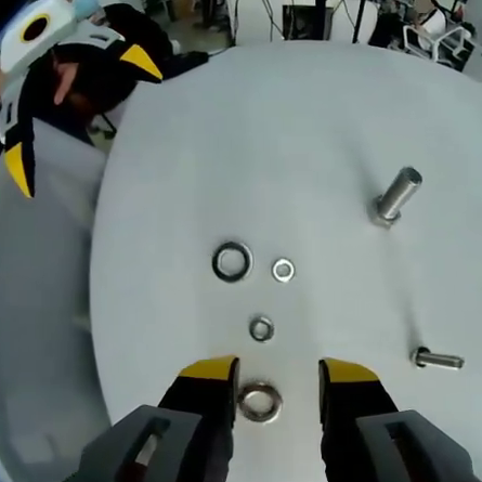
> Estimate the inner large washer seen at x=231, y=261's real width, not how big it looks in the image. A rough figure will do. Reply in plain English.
Width-wise, the inner large washer seen at x=231, y=261 comes in at 3 cm.
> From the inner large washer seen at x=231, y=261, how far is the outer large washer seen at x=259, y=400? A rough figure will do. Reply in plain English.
The segment joining the inner large washer seen at x=231, y=261 and the outer large washer seen at x=259, y=400 has a length of 12 cm.
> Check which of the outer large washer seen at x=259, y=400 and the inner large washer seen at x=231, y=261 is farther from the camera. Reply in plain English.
Checking the outer large washer seen at x=259, y=400 against the inner large washer seen at x=231, y=261, the farther from the camera turns out to be the inner large washer.
